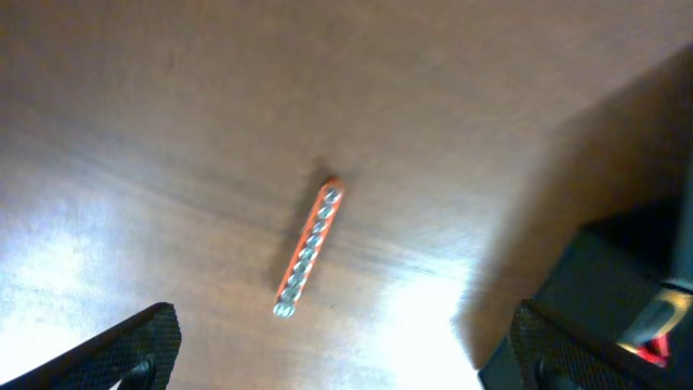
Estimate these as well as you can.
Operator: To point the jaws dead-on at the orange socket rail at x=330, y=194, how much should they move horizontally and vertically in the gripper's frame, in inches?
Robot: 0.5 inches to the left, then 1.6 inches down.
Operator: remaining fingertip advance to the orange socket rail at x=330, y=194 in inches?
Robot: 6.4 inches.
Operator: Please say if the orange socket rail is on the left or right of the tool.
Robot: Left.
